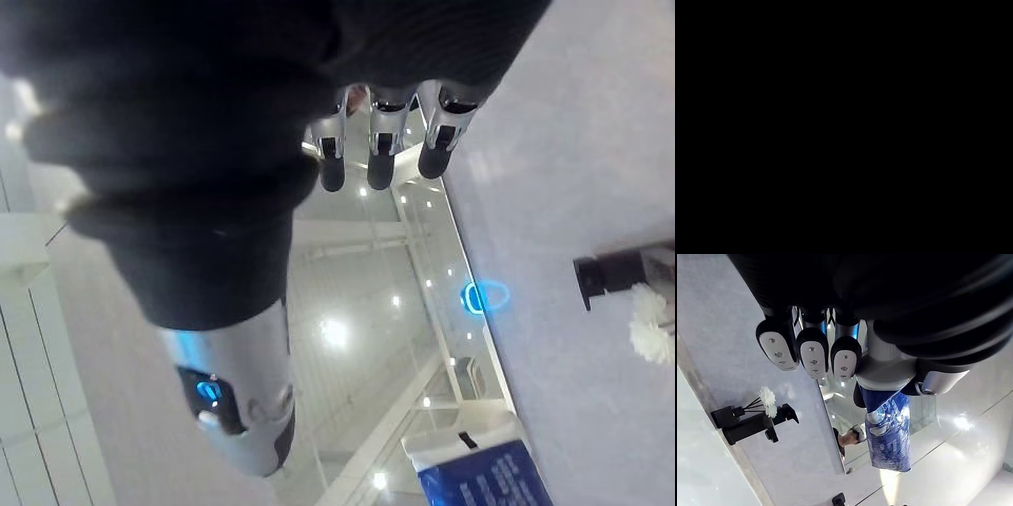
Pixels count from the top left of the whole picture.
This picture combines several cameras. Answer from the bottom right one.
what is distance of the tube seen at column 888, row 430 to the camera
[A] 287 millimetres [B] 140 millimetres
[B]
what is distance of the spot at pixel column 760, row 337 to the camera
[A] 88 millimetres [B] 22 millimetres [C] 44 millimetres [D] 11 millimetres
[A]
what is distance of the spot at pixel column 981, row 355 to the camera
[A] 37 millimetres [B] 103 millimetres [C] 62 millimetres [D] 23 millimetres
[C]
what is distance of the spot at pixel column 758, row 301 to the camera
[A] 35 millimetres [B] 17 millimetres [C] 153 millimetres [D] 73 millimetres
[D]
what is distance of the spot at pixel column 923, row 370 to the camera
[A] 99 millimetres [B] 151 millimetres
[A]
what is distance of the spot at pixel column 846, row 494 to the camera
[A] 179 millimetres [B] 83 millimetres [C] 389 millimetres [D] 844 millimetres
[D]
